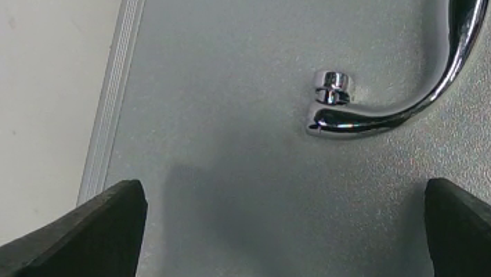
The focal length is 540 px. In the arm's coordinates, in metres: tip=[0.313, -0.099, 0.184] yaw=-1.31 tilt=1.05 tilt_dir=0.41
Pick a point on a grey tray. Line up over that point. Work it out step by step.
Grey tray: pixel (286, 273)
Where the gripper would land: (289, 191)
Offset right in the picture ≈ -0.001 m
Offset up in the picture ≈ -0.024 m
Picture right, in the arm's axes = (cos(yaw), sin(yaw)) = (cos(-1.31), sin(-1.31)) = (0.258, -0.966)
Picture up, in the arm's axes = (-sin(yaw), cos(yaw)) = (0.966, 0.258)
Move = offset right · picture right + offset up · picture up = -0.001 · (0.258, -0.966) + (-0.024) · (0.966, 0.258) = (-0.023, -0.005) m
Goal = tip + move = (0.313, -0.099) + (-0.023, -0.005) = (0.290, -0.104) m
Distance to move = √((-0.023)² + (-0.005)²) = 0.024 m
Already lined up (within 0.02 m)? 0.024 ≥ 0.02, so no
